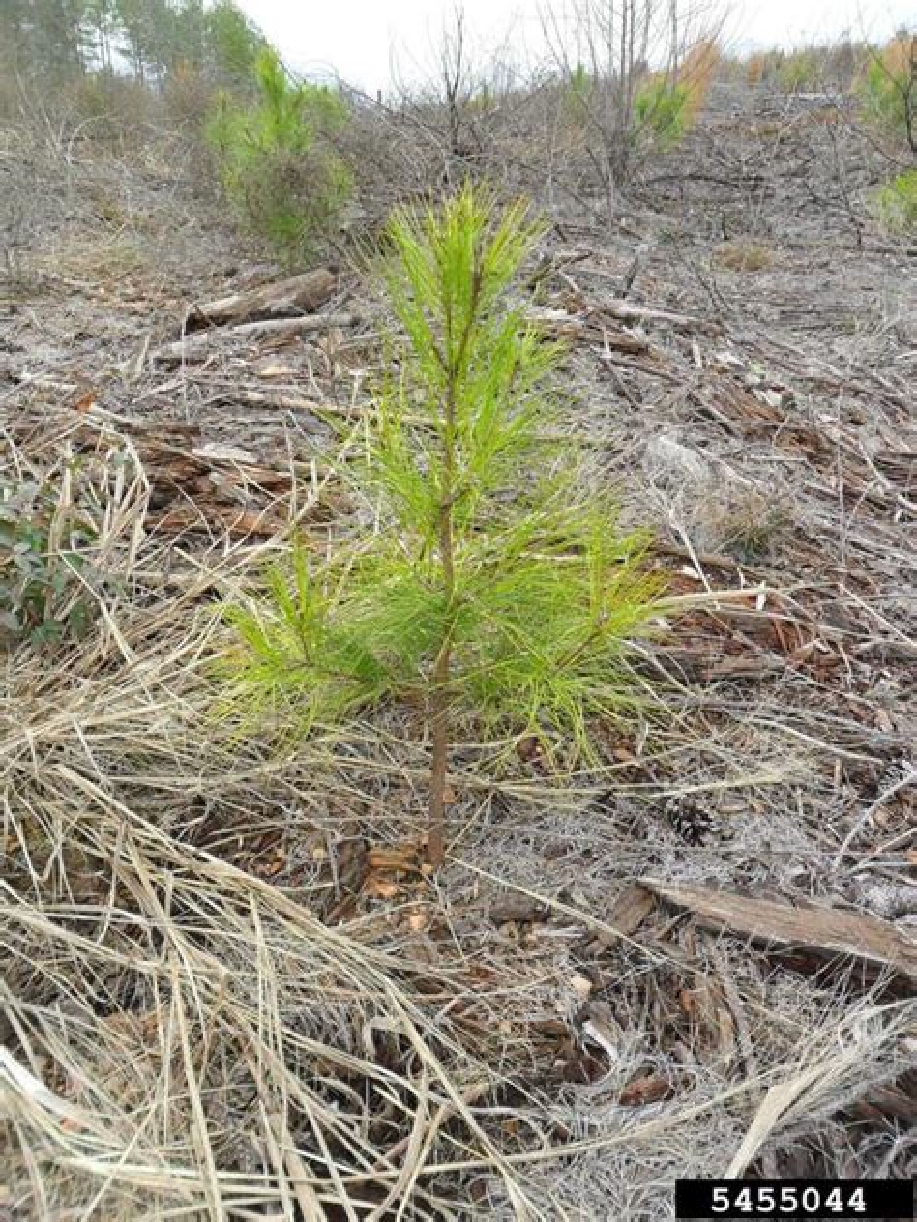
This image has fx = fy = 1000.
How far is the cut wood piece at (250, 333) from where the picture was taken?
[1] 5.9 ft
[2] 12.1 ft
2
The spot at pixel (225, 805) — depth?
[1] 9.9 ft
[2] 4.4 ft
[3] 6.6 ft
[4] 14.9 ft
3
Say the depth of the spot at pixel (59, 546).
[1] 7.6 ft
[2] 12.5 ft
1
